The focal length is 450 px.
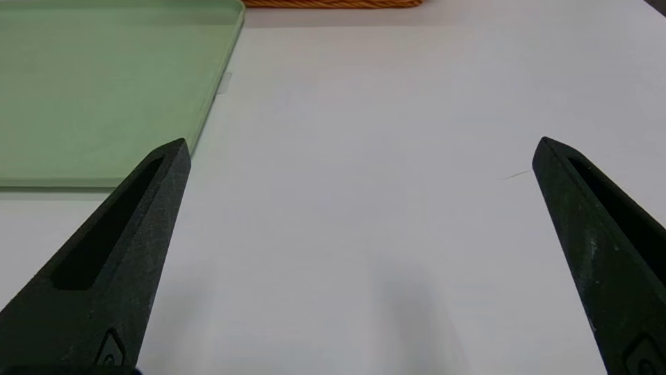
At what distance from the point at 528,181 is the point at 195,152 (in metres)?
0.200

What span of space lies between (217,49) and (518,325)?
1.008 ft

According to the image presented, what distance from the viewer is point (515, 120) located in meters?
0.300

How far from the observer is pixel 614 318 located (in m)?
0.084

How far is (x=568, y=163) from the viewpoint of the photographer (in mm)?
106

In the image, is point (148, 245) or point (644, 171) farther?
point (644, 171)

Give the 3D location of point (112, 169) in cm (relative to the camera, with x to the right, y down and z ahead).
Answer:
(-13.3, -1.1, 26.8)

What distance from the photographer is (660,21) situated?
16.08 inches

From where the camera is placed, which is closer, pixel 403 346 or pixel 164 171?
pixel 164 171

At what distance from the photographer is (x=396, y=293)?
0.679 ft

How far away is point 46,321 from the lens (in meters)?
0.065

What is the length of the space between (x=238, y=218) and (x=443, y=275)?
0.355ft

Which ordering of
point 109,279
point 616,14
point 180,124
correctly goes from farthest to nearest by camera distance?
point 616,14 > point 180,124 > point 109,279

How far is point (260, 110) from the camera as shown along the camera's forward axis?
0.313 meters

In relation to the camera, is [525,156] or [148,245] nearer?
[148,245]

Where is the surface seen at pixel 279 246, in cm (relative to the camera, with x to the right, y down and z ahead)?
(-2.7, 2.9, 22.7)

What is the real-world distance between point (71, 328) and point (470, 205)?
0.214 meters

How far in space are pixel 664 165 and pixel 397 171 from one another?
15.7 centimetres

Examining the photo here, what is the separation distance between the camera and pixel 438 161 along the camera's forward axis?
0.272 metres

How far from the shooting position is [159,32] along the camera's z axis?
0.401 m

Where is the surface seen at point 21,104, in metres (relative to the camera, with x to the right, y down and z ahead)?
(-0.228, -0.061, 0.320)

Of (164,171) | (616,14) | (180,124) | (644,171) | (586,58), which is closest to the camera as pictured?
(164,171)

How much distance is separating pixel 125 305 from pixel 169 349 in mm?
123
